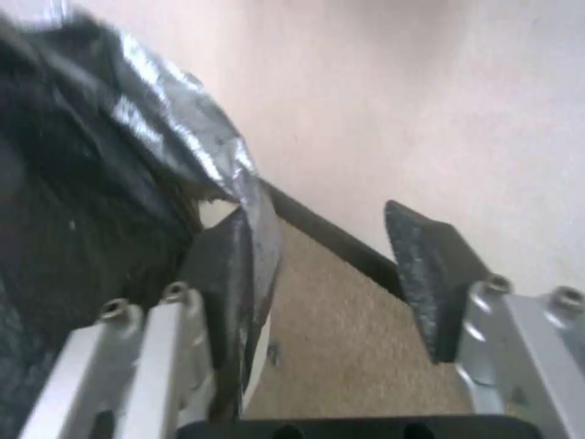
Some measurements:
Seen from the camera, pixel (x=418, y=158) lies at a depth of 384 mm.
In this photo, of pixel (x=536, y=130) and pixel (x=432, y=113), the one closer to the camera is pixel (x=536, y=130).
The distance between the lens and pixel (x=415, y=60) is 323 mm.
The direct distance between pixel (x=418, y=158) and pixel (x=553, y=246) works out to 167 mm.
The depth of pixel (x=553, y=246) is 339 mm.
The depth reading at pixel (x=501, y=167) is 328 mm.
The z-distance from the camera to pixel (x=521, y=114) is 290 mm.
